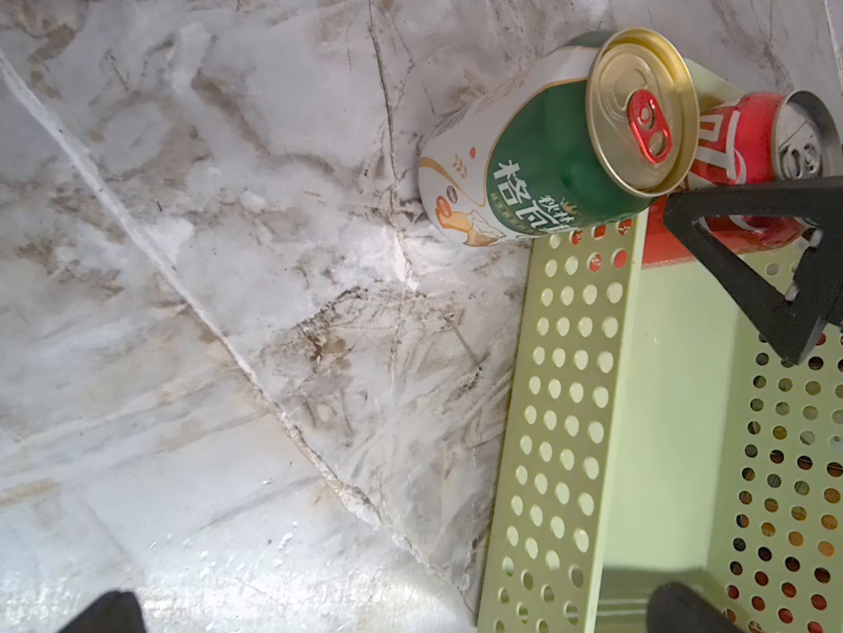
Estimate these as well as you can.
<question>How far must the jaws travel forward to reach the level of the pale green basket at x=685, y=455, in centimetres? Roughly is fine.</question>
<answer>22</answer>
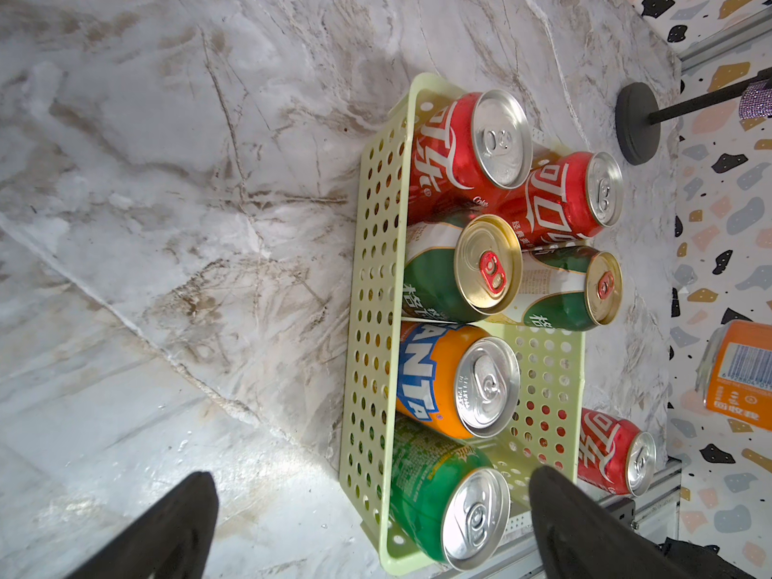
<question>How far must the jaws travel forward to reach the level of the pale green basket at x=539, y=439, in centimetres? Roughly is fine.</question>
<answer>17</answer>
